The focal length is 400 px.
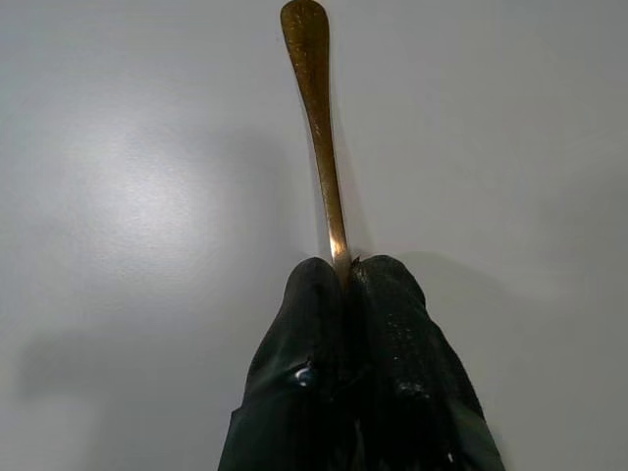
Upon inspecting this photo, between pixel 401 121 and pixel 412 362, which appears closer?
pixel 412 362

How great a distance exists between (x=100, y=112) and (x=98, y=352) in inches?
2.70

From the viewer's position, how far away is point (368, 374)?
6.7 cm

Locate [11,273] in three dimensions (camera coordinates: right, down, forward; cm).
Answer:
(-8.0, 1.1, 10.4)

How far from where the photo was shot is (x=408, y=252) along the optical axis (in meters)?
0.113

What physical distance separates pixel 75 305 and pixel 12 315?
0.015 metres

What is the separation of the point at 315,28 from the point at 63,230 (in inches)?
3.72

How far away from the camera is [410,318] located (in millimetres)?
70

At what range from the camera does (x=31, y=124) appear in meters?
0.116

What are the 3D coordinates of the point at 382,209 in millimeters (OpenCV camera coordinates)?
(19, -6, 116)

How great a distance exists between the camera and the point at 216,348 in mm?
102

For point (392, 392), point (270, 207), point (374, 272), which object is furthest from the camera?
point (270, 207)

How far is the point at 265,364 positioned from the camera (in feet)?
0.218

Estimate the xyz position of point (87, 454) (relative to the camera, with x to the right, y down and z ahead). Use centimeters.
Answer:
(-5.4, 5.3, 9.4)

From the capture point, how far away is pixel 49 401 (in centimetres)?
9.7

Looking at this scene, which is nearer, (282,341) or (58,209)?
(282,341)

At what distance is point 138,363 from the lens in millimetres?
100

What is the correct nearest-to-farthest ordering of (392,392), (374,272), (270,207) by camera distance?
(392,392) → (374,272) → (270,207)

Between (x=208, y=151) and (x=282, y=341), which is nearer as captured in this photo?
(x=282, y=341)

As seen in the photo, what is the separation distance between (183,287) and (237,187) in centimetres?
3.1

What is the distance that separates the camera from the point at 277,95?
121mm

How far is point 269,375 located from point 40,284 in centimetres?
7.7
